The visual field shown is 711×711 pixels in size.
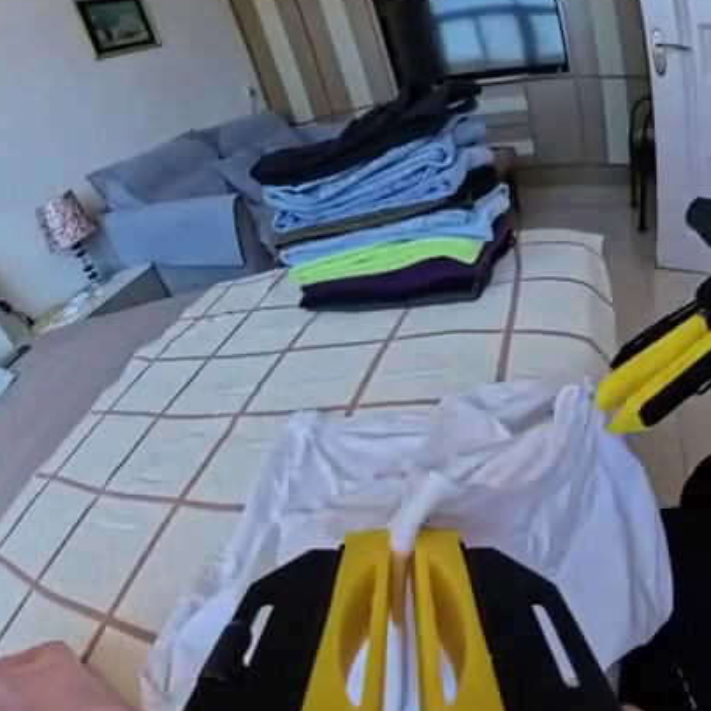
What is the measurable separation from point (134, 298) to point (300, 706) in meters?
2.31

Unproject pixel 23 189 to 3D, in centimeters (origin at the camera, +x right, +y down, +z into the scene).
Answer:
(-149.6, -89.3, 203.8)

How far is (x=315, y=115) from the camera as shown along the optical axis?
3.79 m

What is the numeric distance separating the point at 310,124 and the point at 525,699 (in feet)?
13.86

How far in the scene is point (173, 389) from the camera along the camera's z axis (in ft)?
2.87

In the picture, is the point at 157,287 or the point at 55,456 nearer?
the point at 55,456

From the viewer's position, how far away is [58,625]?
460 mm

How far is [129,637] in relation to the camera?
1.366 ft

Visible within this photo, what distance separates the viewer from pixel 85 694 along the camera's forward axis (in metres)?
0.31

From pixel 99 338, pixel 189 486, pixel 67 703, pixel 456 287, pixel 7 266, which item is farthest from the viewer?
pixel 7 266

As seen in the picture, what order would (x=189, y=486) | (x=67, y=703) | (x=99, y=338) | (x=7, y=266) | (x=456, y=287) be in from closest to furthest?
(x=67, y=703), (x=189, y=486), (x=456, y=287), (x=99, y=338), (x=7, y=266)

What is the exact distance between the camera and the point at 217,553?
0.48m

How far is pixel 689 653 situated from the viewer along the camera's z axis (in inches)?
12.35

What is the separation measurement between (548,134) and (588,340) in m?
3.28

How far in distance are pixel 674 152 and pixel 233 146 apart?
236.1 cm

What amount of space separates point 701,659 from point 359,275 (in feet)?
2.46

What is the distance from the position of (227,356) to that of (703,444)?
4.027ft

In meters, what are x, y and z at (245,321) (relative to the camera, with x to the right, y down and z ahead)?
(-0.224, -0.077, 1.030)

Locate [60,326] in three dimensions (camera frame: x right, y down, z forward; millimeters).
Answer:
(-1200, -198, 1893)

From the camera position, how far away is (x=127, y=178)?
2334mm

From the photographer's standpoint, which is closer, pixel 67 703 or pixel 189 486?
pixel 67 703

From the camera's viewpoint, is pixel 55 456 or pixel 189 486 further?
pixel 55 456

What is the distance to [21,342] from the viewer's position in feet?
5.97
